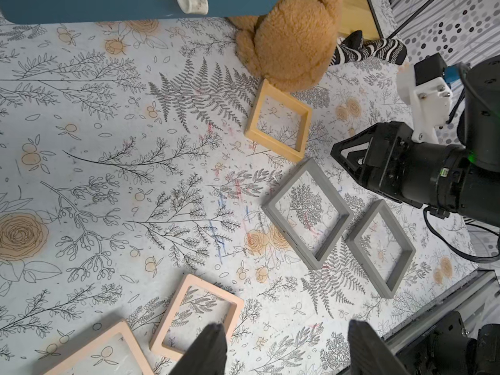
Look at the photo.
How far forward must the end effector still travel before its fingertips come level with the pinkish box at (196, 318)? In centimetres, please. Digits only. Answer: 12.7
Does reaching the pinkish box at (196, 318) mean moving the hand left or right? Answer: left
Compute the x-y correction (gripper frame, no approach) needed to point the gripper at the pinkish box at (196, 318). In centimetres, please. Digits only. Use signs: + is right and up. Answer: (-9.1, -15.9)
